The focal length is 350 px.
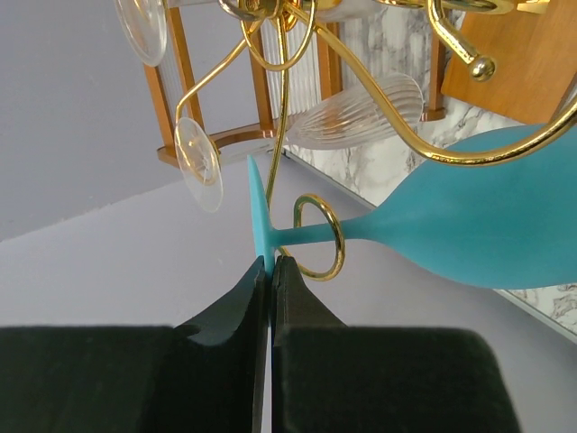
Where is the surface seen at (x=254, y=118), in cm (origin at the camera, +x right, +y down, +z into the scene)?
(-5.3, -14.7, 50.7)

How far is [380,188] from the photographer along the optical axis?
0.566 m

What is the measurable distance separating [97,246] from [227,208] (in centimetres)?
21.7

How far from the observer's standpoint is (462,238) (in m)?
0.139

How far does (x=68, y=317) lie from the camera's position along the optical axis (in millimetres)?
450

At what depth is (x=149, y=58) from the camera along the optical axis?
0.219 m

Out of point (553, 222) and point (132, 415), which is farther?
point (553, 222)

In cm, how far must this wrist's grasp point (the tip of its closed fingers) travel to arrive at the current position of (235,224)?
46.7

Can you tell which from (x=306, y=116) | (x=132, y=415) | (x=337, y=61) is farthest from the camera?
(x=337, y=61)

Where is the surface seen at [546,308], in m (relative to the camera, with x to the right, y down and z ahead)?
(0.310, 0.105, 0.425)

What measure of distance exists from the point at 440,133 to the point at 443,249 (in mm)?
359

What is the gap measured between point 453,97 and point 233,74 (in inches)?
13.19

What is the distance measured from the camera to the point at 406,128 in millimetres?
107

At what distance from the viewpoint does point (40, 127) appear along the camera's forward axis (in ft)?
1.685

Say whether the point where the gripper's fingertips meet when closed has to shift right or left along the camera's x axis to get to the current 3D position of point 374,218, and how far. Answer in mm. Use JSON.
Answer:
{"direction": "right", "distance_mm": 43}

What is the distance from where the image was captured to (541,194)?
0.420 feet

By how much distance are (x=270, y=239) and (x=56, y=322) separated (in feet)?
1.422

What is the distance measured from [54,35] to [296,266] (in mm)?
541

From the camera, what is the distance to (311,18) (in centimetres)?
13.6

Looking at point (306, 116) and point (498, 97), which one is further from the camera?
point (498, 97)

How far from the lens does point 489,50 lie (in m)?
0.357

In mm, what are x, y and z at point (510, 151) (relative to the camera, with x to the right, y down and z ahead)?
(59, -19, 94)

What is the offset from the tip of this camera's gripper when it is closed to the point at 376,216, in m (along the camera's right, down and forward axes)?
(0.043, -0.020, 0.002)

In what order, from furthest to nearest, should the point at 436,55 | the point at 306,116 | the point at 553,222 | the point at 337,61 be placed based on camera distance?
the point at 436,55 → the point at 337,61 → the point at 306,116 → the point at 553,222

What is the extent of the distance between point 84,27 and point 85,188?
24.9 centimetres

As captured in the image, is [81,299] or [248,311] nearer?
[248,311]

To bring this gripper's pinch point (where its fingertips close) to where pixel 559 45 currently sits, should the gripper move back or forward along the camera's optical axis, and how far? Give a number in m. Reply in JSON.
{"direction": "forward", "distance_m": 0.164}
